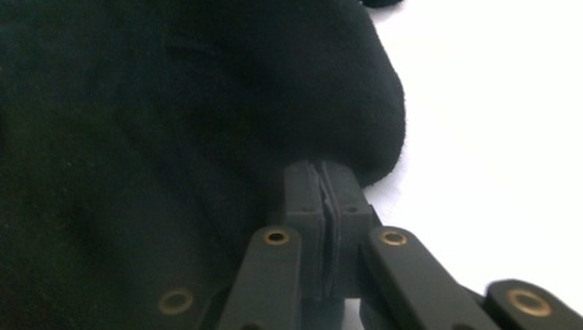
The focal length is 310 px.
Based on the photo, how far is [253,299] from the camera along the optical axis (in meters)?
0.053

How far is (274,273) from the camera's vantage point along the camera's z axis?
0.059 m

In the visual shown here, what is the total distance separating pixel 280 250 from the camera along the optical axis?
0.065m

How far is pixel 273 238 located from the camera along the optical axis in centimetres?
7.1

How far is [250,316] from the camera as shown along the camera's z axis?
0.050m

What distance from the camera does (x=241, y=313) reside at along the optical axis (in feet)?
0.166
